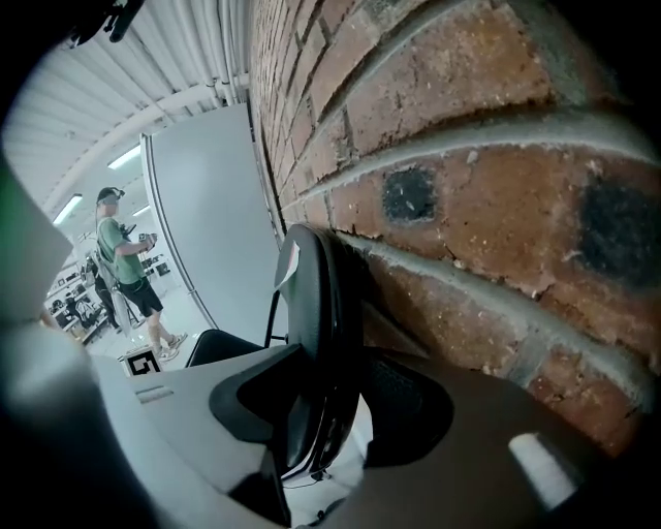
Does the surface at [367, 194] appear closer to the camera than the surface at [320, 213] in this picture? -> Yes
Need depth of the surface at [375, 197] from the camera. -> 92 mm.
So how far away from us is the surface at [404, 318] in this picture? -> Around 101 mm.
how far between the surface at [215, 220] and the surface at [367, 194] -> About 758 mm.
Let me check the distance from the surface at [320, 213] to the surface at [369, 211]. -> I get 112 mm.
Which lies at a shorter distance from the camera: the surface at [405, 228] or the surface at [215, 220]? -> The surface at [405, 228] is closer.
